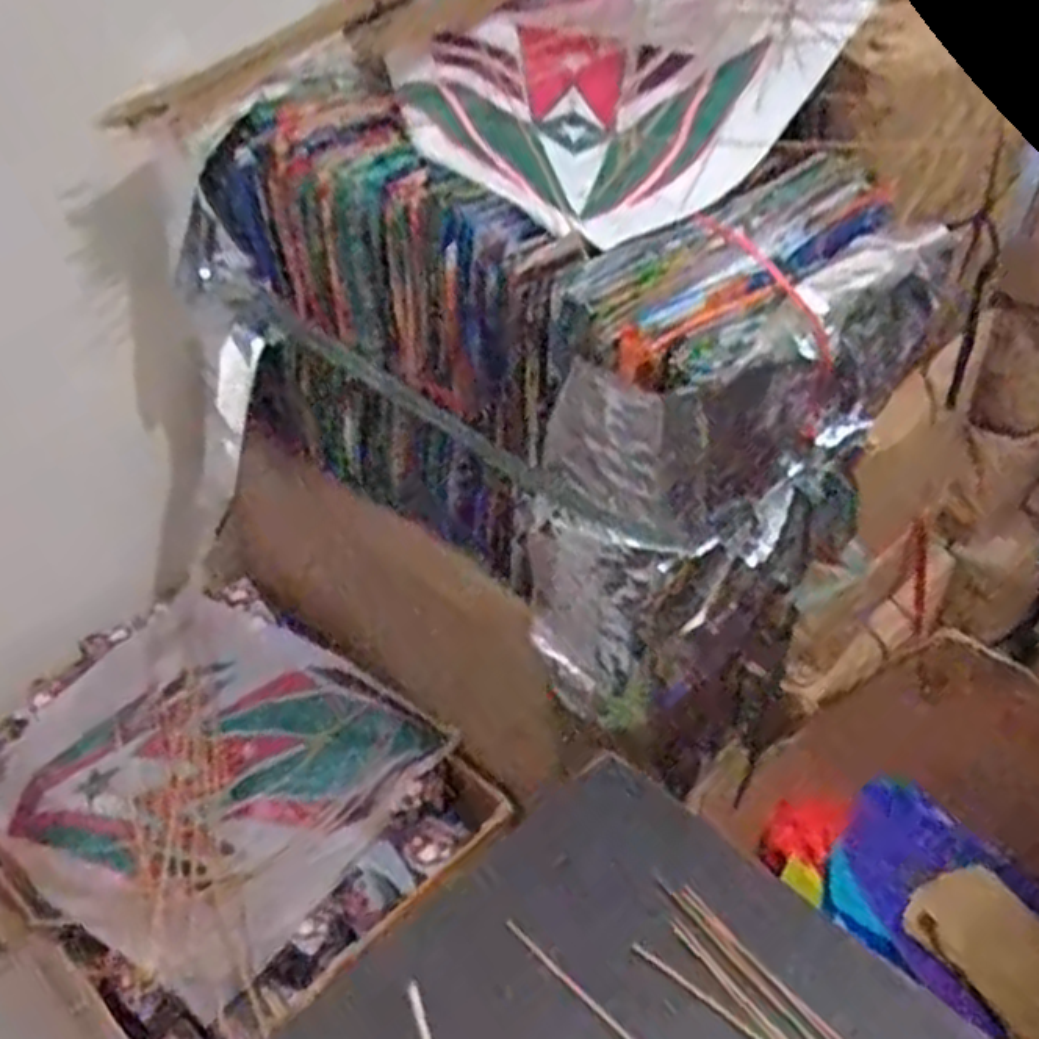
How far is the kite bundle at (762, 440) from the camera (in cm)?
95.7
